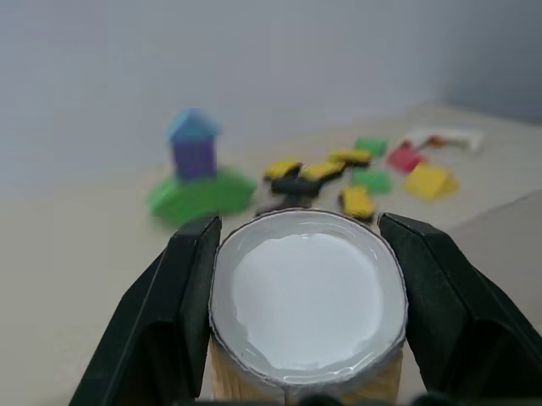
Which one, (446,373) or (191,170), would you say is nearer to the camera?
(446,373)

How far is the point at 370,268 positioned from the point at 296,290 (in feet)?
0.065

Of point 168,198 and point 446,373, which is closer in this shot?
point 446,373

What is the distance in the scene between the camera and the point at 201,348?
7.3 cm

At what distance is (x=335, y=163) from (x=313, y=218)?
0.429 metres

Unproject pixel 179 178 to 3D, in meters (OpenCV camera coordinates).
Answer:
(-0.102, -0.028, 0.379)

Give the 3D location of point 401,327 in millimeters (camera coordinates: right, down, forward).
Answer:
(29, 28, 74)

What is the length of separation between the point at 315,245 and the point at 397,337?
3.2 cm

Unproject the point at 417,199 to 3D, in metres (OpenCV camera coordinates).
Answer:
(0.197, -0.005, 0.446)

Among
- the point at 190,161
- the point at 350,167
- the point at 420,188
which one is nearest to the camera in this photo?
the point at 190,161

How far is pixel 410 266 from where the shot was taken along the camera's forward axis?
8.1 cm

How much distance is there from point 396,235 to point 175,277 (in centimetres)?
6.0

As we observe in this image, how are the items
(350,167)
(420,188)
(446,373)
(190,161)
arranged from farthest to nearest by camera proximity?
(350,167)
(420,188)
(190,161)
(446,373)

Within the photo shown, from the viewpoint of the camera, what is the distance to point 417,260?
0.255 feet

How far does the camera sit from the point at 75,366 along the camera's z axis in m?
0.247

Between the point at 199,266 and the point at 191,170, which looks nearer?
the point at 199,266

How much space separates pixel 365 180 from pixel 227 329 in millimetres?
413

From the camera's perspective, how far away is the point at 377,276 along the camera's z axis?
0.084m

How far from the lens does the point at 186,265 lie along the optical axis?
70mm

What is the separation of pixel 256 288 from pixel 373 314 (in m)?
0.029

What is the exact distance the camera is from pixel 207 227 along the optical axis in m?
0.090

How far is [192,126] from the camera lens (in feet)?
1.195

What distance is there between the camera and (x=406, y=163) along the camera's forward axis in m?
0.518
